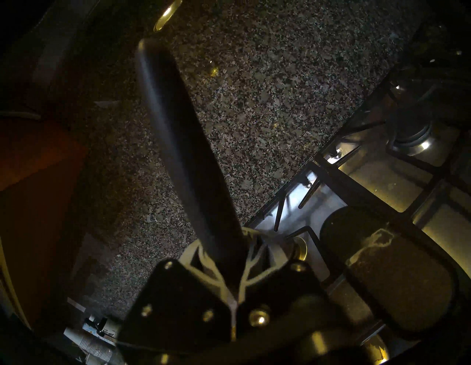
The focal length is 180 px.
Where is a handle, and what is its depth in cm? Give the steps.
Pixel: (187, 155)
Endpoints: (167, 171), (212, 152)
Span in pixels = sqrt((212 - 167)^2 + (171 - 152)^2) = 49 px
Actual span ≈ 2.1 cm
Depth = focal length * actual span / span in pixels = 180 * 2.1 / 49 = 7.7 cm
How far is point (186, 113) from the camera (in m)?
0.074
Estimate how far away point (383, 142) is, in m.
0.250
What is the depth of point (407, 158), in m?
0.187
